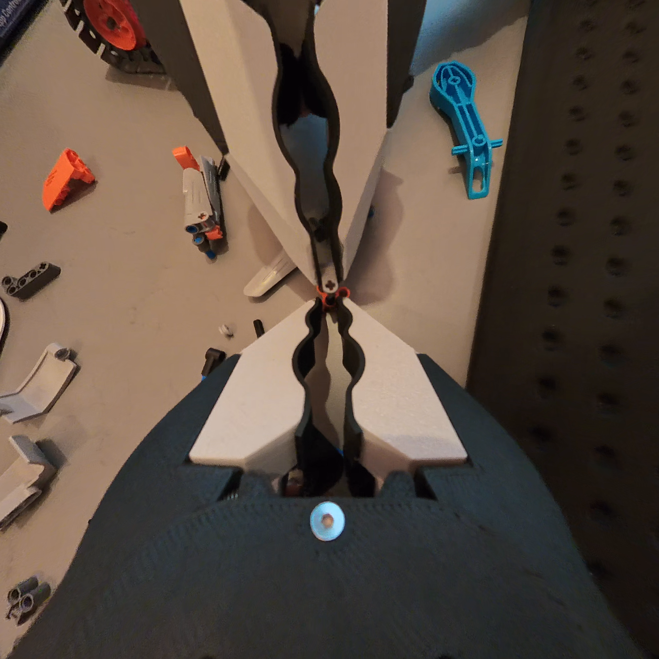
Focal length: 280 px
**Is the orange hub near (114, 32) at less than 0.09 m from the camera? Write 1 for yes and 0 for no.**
0

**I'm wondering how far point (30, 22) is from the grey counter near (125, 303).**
Around 0.298 m.

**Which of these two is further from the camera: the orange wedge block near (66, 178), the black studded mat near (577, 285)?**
I'd go with the orange wedge block.

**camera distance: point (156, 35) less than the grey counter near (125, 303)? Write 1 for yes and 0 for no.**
1

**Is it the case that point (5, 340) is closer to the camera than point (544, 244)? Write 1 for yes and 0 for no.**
0

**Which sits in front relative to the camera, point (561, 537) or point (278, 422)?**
Going with point (561, 537).

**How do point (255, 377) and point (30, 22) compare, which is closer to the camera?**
That's point (255, 377).

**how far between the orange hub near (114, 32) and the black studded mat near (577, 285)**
They're about 0.348 m apart.

